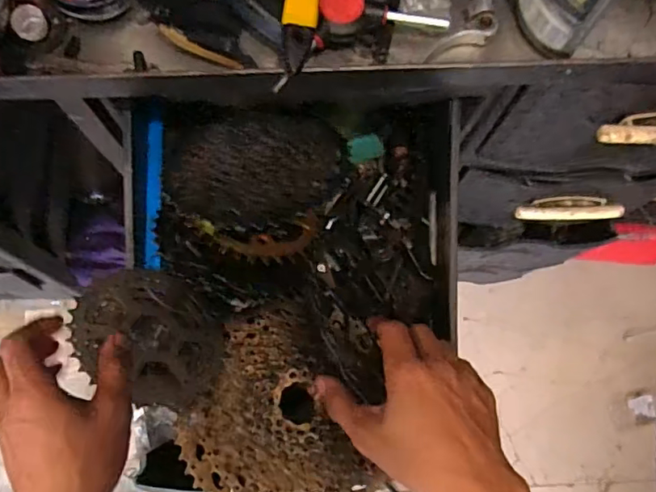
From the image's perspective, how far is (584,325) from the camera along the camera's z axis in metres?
1.237

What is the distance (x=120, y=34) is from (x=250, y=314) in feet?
0.789

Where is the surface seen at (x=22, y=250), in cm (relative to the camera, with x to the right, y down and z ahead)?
(-53.7, 1.1, 94.4)

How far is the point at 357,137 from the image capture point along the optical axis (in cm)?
57.2

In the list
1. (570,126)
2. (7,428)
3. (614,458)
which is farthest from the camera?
(614,458)

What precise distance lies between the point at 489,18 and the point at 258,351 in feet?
1.013

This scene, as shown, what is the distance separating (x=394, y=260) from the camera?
0.556 m

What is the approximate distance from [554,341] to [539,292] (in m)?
0.116

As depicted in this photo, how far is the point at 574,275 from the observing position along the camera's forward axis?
1248 millimetres

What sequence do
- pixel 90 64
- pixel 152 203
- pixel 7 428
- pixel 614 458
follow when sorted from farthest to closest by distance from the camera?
pixel 614 458, pixel 152 203, pixel 90 64, pixel 7 428

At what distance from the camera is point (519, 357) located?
121.5 centimetres

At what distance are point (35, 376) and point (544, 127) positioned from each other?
1.627 feet

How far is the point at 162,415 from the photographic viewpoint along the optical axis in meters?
0.448

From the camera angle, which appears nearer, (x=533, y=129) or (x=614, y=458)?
(x=533, y=129)

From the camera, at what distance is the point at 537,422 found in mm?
1159

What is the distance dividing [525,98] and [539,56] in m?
0.110

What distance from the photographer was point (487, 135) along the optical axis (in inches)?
23.34

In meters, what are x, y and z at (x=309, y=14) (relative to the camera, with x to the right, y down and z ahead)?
(-0.012, -0.150, 0.368)

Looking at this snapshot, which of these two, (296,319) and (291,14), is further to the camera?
(296,319)

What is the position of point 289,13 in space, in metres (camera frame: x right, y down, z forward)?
(-0.025, -0.150, 0.367)

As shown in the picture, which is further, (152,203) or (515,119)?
(515,119)

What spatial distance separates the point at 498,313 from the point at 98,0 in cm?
107.1

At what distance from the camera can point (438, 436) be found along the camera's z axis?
34.3 cm
